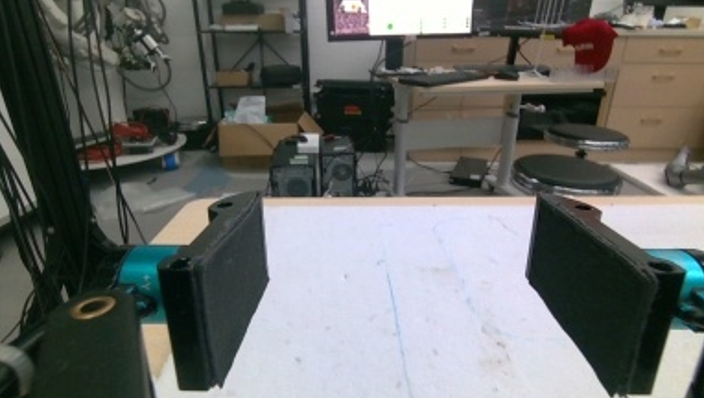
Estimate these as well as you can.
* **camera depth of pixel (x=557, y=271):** 92 mm
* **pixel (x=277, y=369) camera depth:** 224 mm
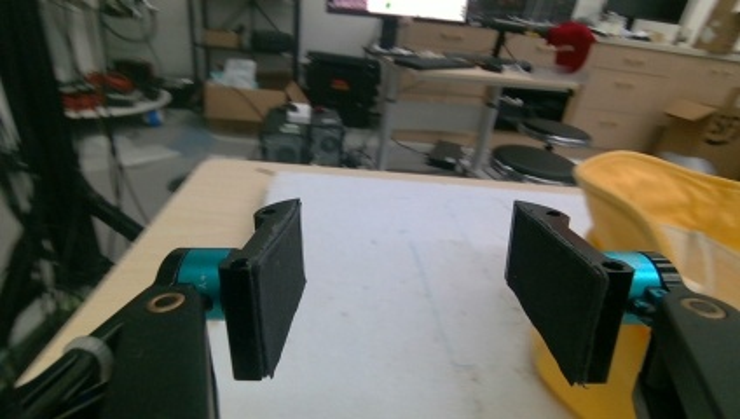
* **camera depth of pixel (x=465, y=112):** 2052 mm
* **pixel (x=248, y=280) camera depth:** 69 mm
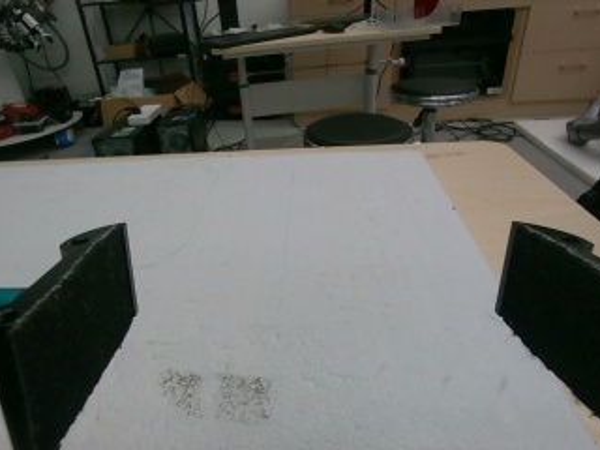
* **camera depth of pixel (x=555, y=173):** 1839 mm
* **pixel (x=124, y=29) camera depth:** 2993 mm
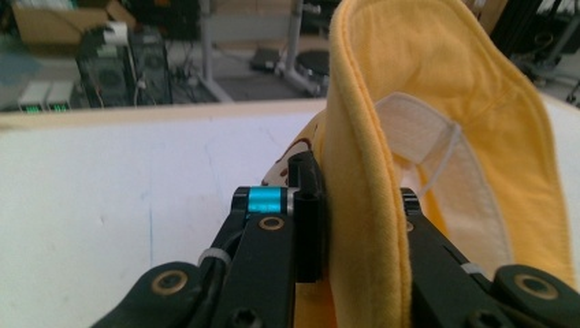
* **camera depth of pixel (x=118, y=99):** 1300 mm
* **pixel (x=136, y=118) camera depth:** 338 mm
